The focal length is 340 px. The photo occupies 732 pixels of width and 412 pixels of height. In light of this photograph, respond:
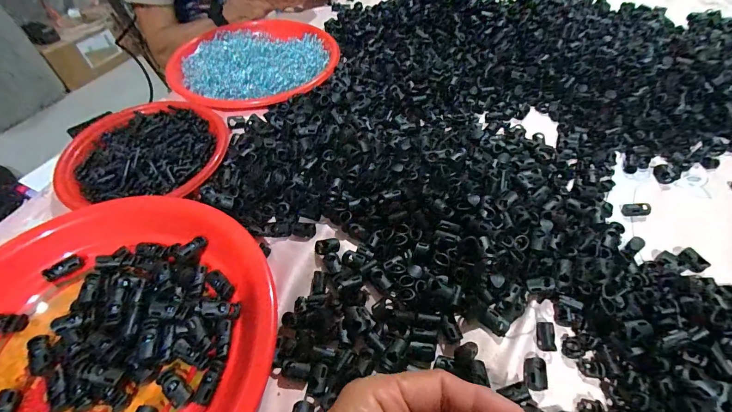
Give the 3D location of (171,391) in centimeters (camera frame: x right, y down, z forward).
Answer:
(-12.9, 12.3, 22.7)

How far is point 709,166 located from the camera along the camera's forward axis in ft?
1.155

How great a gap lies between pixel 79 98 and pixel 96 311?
1.402 meters

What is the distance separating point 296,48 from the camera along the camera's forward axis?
470 mm

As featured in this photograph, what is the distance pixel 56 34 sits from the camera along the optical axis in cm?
115.2

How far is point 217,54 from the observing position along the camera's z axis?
464 mm

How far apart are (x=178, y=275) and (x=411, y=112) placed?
0.292 meters

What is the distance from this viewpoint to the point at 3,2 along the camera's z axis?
1.057m

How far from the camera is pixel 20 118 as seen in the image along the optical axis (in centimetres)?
110.4

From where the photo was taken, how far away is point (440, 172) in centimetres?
31.8

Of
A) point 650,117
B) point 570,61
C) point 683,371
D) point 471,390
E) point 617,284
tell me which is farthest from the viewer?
point 570,61

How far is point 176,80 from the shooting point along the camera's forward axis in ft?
1.468

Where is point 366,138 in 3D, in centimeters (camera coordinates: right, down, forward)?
(0.0, -6.7, 34.1)

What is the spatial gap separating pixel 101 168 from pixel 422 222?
0.316 meters

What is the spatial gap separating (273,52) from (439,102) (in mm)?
232

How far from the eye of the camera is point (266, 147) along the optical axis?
1.098 ft

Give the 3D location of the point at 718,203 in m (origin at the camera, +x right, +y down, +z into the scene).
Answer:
(0.337, -0.002, 0.327)

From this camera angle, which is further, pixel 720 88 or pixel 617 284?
pixel 720 88

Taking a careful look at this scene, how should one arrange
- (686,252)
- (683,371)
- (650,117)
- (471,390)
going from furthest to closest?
1. (650,117)
2. (686,252)
3. (683,371)
4. (471,390)

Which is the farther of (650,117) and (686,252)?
(650,117)

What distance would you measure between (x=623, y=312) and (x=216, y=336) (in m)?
0.291

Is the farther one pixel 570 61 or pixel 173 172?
pixel 570 61
